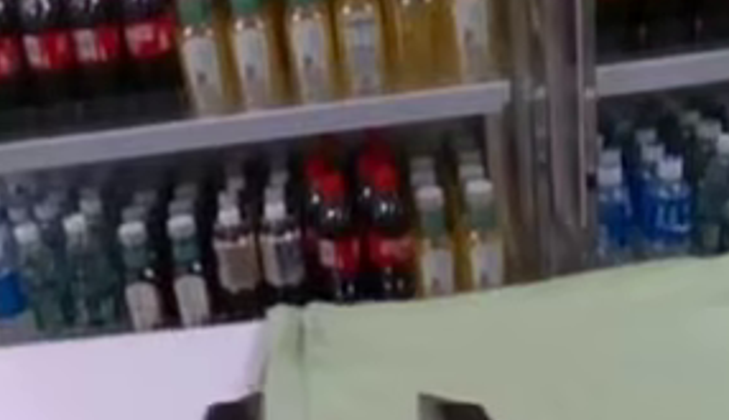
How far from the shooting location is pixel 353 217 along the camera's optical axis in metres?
1.22

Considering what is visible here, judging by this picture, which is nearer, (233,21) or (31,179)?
(233,21)

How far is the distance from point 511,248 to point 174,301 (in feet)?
1.64

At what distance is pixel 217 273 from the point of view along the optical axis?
48.21 inches

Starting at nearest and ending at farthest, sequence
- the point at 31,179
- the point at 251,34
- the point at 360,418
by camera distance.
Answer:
1. the point at 360,418
2. the point at 251,34
3. the point at 31,179

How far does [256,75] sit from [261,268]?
28.6 centimetres

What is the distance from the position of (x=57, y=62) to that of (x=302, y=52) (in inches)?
12.96

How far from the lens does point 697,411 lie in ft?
1.18

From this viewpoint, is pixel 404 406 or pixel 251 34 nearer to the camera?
pixel 404 406

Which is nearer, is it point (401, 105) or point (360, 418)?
point (360, 418)

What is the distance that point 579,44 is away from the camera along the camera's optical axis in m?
1.03

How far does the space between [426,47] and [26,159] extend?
56.5 centimetres

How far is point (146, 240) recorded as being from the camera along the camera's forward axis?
1200 millimetres

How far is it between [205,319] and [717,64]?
30.79 inches

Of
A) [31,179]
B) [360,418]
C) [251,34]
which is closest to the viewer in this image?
[360,418]

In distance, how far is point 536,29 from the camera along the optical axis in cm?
104.8

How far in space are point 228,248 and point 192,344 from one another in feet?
2.47

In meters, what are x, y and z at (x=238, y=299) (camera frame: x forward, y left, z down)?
(1.228, 0.188, 0.131)

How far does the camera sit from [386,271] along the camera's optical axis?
1223 millimetres

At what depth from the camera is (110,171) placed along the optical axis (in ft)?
4.52

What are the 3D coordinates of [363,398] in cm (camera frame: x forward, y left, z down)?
(38.9, 0.2, 8.7)

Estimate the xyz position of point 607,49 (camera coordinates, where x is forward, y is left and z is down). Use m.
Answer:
(1.152, -0.321, -0.213)

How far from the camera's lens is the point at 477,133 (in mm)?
1365
